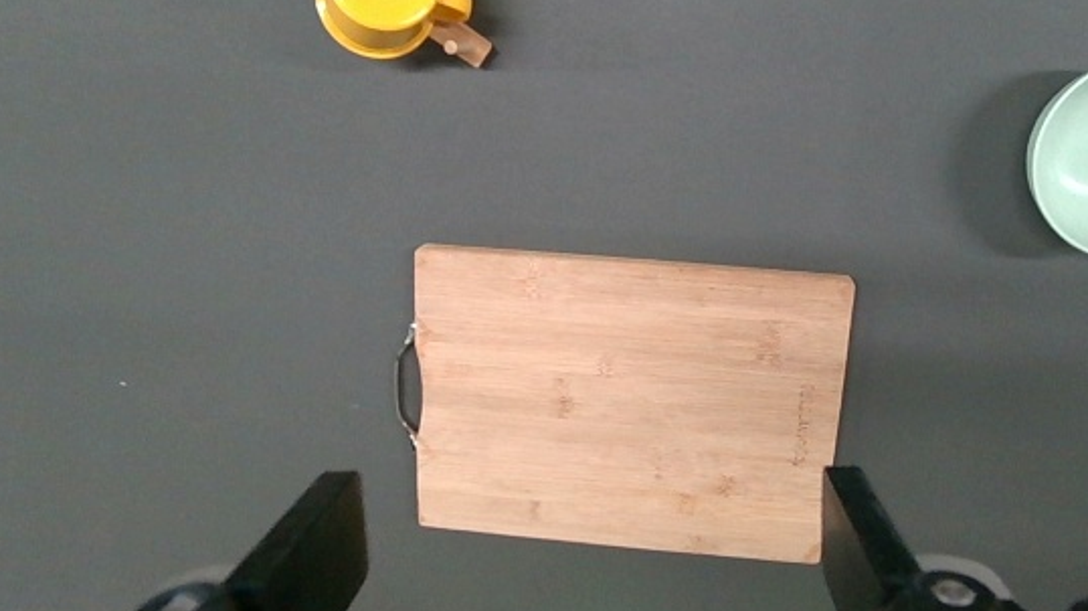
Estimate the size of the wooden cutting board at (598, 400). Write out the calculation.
Actual size ≈ 32.6 cm
Edge pixels: (423, 386), (838, 420)
Size in pixels = √((838 - 423)² + (420 - 386)²) = 416 px
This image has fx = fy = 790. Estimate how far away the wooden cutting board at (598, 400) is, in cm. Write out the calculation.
Distance = focal length × actual size / size in pixels = 790 × 32.6 / 416 = 61.9 cm
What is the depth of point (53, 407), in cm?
66.0
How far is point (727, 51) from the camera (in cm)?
56.4
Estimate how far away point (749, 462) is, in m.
0.61
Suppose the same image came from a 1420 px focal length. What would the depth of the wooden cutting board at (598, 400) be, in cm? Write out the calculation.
Distance = focal length × actual size / size in pixels = 1420 × 32.6 / 416 = 111.3 cm
